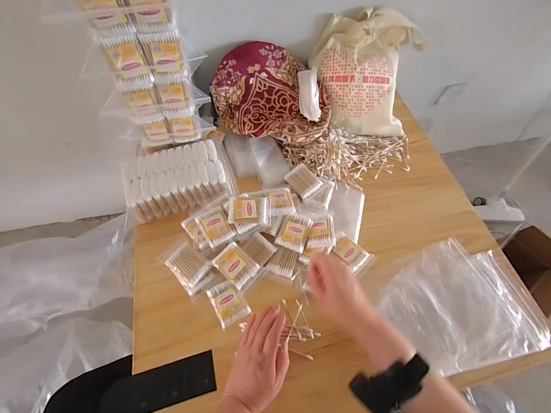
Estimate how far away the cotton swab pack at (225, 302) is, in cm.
47.2
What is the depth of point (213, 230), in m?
0.50
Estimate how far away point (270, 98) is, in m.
0.57
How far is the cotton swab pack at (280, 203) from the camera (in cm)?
54.2
